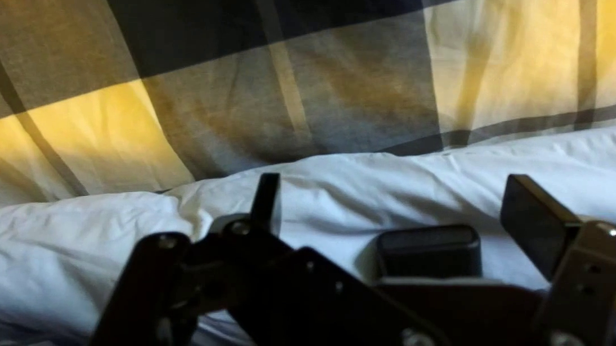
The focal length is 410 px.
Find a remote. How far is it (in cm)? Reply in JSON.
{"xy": [429, 252], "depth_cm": 20.8}
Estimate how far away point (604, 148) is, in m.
0.217
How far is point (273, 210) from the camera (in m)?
0.130
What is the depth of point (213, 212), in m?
0.225
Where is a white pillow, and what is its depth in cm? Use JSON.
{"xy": [89, 256], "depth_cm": 21.6}
